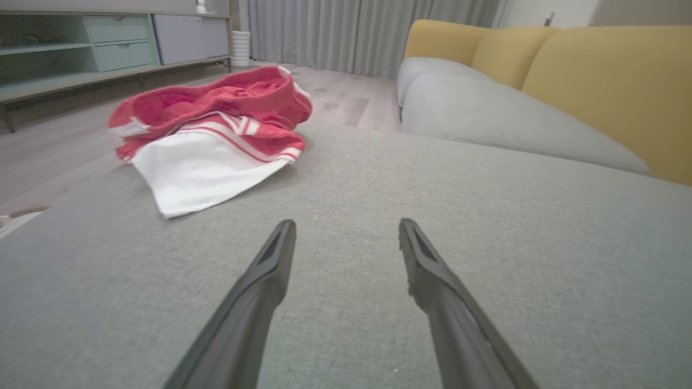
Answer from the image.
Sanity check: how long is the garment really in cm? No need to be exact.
21 cm

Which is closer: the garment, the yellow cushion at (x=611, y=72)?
The garment

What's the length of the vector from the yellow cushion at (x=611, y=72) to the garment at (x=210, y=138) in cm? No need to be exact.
124 cm

